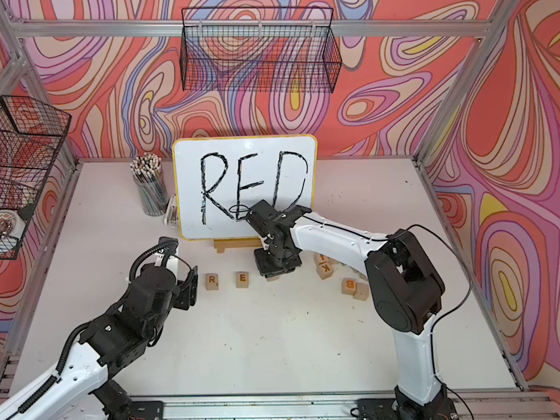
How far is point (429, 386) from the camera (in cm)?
62.0
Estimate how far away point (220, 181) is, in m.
0.902
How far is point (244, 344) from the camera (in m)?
0.848
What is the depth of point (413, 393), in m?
0.635
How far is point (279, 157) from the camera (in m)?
0.889
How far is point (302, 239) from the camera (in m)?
0.670
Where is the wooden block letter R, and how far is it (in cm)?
(212, 281), 91.8 cm
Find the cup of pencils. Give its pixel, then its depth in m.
(147, 170), 0.947 m
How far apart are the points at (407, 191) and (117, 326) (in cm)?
95.4
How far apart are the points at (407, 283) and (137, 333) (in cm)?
42.7
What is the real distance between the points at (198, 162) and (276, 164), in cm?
19.0
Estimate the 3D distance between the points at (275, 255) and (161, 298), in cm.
30.4
